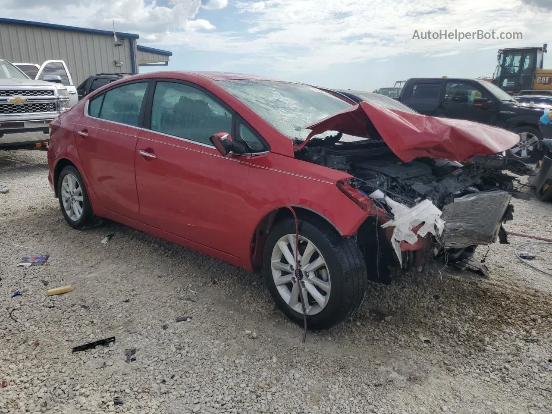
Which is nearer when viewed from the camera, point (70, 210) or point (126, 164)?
point (126, 164)

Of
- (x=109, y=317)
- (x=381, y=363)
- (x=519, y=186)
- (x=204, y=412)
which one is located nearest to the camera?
(x=204, y=412)

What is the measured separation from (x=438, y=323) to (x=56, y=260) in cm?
332

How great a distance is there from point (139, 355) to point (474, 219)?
7.55 feet

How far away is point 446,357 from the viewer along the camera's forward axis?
2.67 meters

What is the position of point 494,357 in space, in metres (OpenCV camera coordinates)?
(1.35, 0.93, 2.66)

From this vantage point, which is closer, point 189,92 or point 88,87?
point 189,92

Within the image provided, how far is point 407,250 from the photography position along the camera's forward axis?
2785mm

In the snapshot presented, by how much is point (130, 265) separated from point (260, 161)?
5.78ft

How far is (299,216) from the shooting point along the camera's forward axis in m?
2.85

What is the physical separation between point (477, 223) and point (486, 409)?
44.3 inches

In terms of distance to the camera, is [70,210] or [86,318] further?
[70,210]

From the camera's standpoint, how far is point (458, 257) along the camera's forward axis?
146 inches

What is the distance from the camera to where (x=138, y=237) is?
4.55 meters

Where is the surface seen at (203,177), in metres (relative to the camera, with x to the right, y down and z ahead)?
(-0.54, -0.22, 3.21)

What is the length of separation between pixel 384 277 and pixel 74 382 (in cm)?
199

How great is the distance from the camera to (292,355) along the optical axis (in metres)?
2.68

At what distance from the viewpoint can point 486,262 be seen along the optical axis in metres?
4.06

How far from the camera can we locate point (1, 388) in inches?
92.2

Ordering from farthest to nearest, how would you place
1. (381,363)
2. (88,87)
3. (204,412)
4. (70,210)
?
(88,87)
(70,210)
(381,363)
(204,412)

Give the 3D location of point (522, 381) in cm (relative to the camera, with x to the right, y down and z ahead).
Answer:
(140, 99, 246)

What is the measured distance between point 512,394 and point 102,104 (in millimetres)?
4099

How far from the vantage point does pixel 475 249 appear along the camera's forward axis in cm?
378
